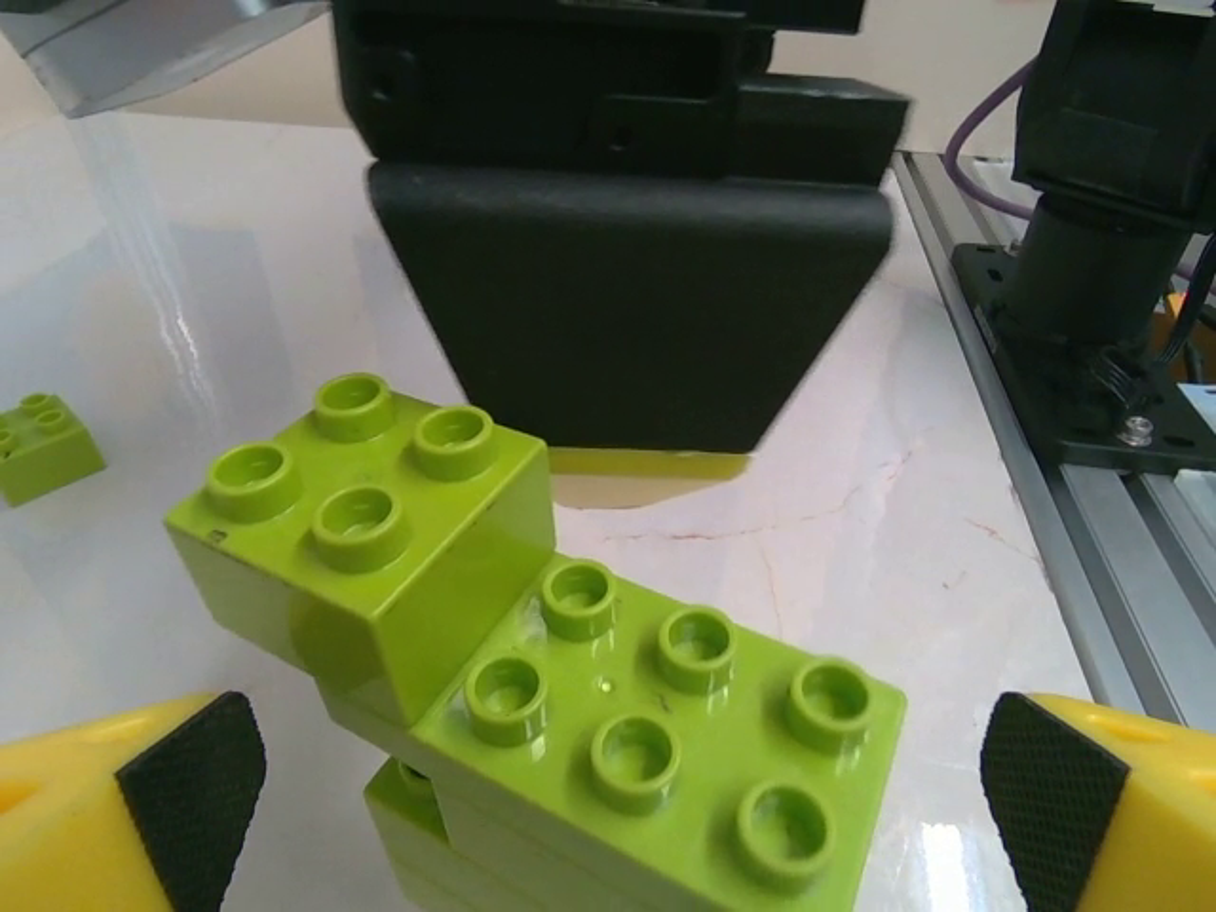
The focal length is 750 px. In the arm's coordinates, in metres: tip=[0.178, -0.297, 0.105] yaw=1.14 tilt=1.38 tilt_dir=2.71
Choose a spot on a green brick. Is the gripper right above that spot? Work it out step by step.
Green brick: at (437, 878)
Where the gripper would land: (621, 732)
Offset right in the picture ≈ -0.026 m
Offset up in the picture ≈ -0.005 m
Picture right, in the arm's axes = (cos(yaw), sin(yaw)) = (cos(1.14), sin(1.14)) = (0.418, 0.909)
Picture up, in the arm's axes = (-sin(yaw), cos(yaw)) = (-0.909, 0.418)
Move = offset right × picture right + offset up × picture up = -0.026 × (0.418, 0.909) + (-0.005) × (-0.909, 0.418) = (-0.006, -0.026) m
Target = tip + move = (0.178, -0.297) + (-0.006, -0.026) = (0.172, -0.323) m
Distance to move = √((-0.006)² + (-0.026)²) = 0.027 m
Lined up (within 0.02 m)? 0.027 ≥ 0.02, so no
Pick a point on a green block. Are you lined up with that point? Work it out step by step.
Green block: at (48, 451)
Where the gripper would land: (621, 732)
Offset right in the picture ≈ -0.198 m
Offset up in the picture ≈ 0.153 m
Picture right, in the arm's axes = (cos(yaw), sin(yaw)) = (cos(1.14), sin(1.14)) = (0.418, 0.909)
Picture up, in the arm's axes = (-sin(yaw), cos(yaw)) = (-0.909, 0.418)
Move = offset right × picture right + offset up × picture up = -0.198 × (0.418, 0.909) + 0.153 × (-0.909, 0.418) = (-0.222, -0.116) m
Target = tip + move = (0.178, -0.297) + (-0.222, -0.116) = (-0.044, -0.413) m
Distance to move = √((-0.222)² + (-0.116)²) = 0.250 m
Lined up (within 0.02 m)? 0.250 ≥ 0.02, so no
